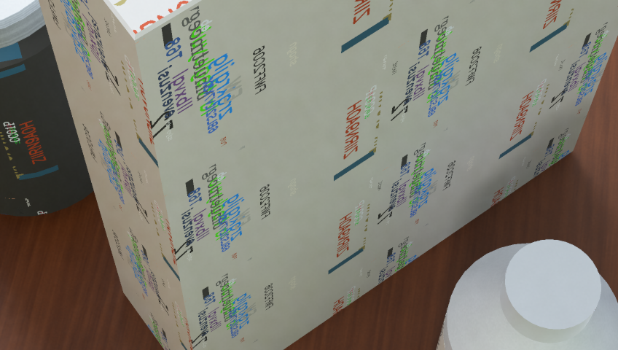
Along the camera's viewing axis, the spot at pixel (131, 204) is 0.450m out.
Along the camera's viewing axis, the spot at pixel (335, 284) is 0.555m out.
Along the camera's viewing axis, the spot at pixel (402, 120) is 0.464m out.
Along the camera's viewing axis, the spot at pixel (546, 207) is 0.608m out.
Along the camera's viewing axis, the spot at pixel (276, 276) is 0.505m out.
